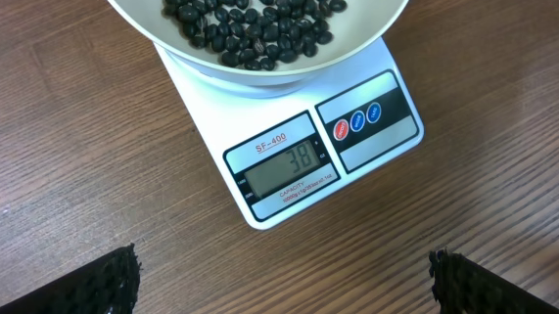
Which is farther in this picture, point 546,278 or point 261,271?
point 546,278

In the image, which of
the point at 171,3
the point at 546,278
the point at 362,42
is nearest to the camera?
the point at 362,42

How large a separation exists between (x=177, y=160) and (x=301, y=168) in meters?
0.09

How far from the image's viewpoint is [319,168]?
22.8cm

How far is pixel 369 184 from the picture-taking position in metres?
0.25

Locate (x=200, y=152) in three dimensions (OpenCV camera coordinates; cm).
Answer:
(-5.8, -0.4, 23.7)

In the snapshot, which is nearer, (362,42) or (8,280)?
(362,42)

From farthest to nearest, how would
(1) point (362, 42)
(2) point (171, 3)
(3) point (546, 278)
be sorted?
1. (3) point (546, 278)
2. (2) point (171, 3)
3. (1) point (362, 42)

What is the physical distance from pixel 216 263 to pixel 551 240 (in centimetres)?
28.3

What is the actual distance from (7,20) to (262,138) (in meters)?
0.20

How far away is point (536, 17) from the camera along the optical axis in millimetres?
280

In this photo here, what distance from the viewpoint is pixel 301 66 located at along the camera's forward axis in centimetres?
20.2

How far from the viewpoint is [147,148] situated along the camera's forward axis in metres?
0.23

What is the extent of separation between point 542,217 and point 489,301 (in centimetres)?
26.3

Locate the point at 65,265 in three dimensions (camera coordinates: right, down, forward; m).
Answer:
(-0.146, 0.074, 0.221)

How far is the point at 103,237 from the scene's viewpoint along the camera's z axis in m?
0.23

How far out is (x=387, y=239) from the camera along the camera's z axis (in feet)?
0.81

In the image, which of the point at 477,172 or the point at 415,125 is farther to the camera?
the point at 477,172

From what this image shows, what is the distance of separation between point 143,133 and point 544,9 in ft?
1.21

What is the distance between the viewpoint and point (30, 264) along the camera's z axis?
8.63 inches

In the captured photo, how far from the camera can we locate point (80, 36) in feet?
0.77

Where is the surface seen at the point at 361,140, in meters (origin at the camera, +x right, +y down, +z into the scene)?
(0.061, -0.012, 0.233)

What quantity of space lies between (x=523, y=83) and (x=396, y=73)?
0.445ft
